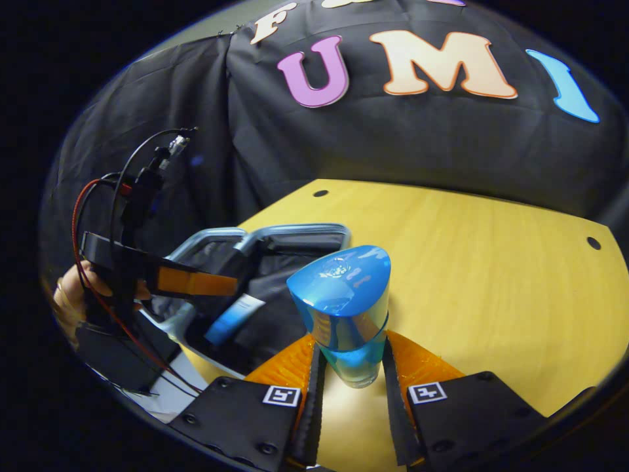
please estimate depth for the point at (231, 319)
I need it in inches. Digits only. 12.2
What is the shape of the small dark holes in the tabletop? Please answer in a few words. Round
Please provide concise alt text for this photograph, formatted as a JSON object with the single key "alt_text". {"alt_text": "A wide-angle view of a gripper holding a shiny blue object above a light wooden table, with an open container to the left and colourful letters on a black curtain behind."}
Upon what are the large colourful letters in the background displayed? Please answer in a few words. On a black curtain
